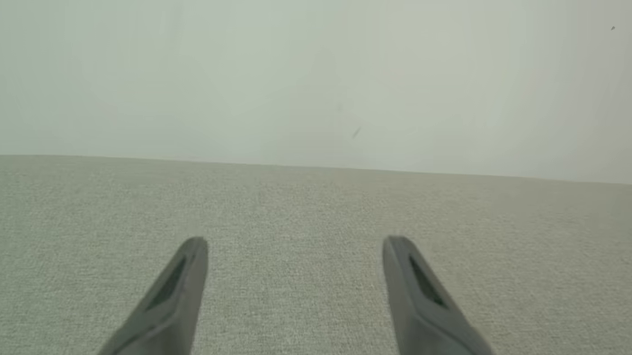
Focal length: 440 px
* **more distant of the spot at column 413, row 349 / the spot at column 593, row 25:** The spot at column 593, row 25
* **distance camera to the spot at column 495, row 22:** 62.2cm
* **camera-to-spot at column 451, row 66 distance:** 63.4cm
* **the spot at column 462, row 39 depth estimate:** 62.2cm
